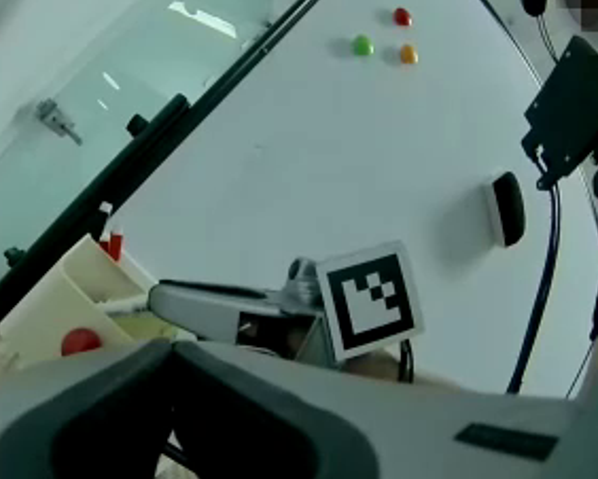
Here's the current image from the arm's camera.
<question>Checking: how far is point (73, 54) from my camera right now, in centimeters? Answer in JSON.</question>
<answer>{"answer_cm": 67.1}</answer>
<question>Please tell me the depth of point (342, 87) as seen from the camera. In centimeters, please. Answer in JSON.</question>
<answer>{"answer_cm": 39.3}</answer>
<question>Which is farther from the spot the photo was taken from, point (444, 187) or point (206, 321)? Answer in JSON.</question>
<answer>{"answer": "point (444, 187)"}</answer>
<question>Say the depth of point (166, 189). In centimeters, please. Answer in JSON.</question>
<answer>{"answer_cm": 31.5}</answer>
<question>What is the Euclidean distance between point (166, 189) and point (206, 321), in centimeters? Answer in JSON.</question>
<answer>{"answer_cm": 16.1}</answer>
<question>Let me know whether point (312, 18) is farther from the camera than 23 cm. Answer in JSON.</question>
<answer>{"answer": true}</answer>
<question>How far away does point (431, 126) sit from the point where this was shot, in centimeters? Answer in JSON.</question>
<answer>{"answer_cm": 46.1}</answer>
<question>Give me the direct distance from point (73, 54) to point (312, 18). In centimeters, please. Answer in JSON.</question>
<answer>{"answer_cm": 77.9}</answer>
